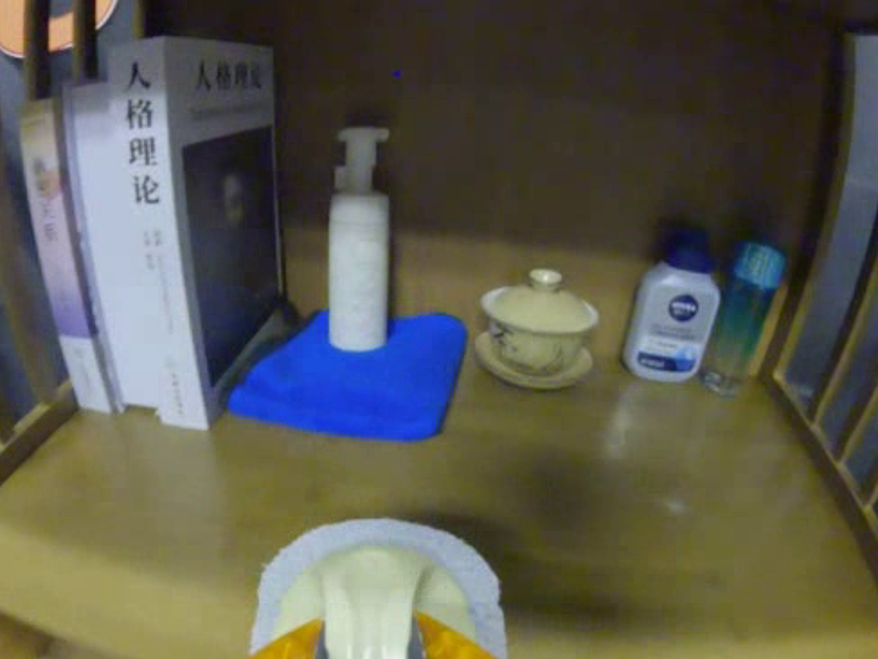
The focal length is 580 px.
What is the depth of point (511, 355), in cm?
38.8
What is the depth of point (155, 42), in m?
0.220
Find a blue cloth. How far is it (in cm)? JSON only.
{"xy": [348, 393], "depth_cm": 35.4}
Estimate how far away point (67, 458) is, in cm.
32.2
